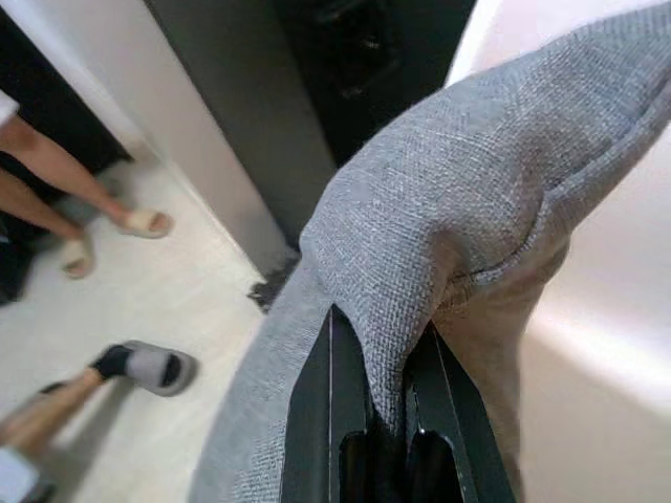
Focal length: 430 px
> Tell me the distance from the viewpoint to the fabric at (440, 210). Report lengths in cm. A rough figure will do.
About 8 centimetres
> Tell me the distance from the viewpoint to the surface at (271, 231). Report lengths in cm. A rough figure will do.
About 94 centimetres
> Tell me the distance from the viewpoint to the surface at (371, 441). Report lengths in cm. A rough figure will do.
About 7 centimetres
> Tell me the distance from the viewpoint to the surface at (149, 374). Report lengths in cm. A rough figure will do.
About 95 centimetres
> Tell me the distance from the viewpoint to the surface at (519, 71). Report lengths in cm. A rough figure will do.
About 9 centimetres
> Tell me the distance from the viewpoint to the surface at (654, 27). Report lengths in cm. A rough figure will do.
About 9 centimetres
